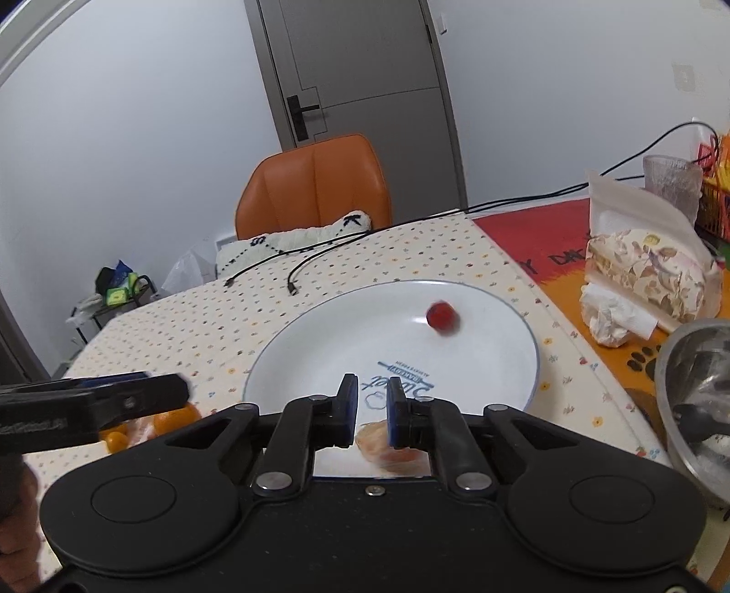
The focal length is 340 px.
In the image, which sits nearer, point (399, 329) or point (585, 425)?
point (585, 425)

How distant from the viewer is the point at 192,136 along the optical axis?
1.403 metres

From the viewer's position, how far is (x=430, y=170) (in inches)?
66.12

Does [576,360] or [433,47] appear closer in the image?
[576,360]

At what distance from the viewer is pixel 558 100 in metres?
0.750

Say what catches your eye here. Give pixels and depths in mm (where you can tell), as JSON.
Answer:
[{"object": "tissue pack", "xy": [648, 265], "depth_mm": 221}, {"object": "steel bowl", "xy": [694, 392]}]

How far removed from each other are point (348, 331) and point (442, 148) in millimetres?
1605

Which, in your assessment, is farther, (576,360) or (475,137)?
(475,137)

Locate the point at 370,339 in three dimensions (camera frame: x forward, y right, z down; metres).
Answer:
(0.296, -0.005, 0.033)

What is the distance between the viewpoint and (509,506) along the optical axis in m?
0.047

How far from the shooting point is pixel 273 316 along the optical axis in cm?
39.4

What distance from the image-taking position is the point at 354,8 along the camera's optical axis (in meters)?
1.209

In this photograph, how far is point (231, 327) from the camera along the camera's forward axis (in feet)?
1.290

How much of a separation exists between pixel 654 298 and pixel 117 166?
2.151 m

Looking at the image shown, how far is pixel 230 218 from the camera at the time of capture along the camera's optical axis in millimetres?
1645

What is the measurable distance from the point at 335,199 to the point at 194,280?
1.013 meters

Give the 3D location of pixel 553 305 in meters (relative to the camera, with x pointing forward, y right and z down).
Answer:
(0.282, 0.162, 0.004)

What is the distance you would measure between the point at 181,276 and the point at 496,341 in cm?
164.4
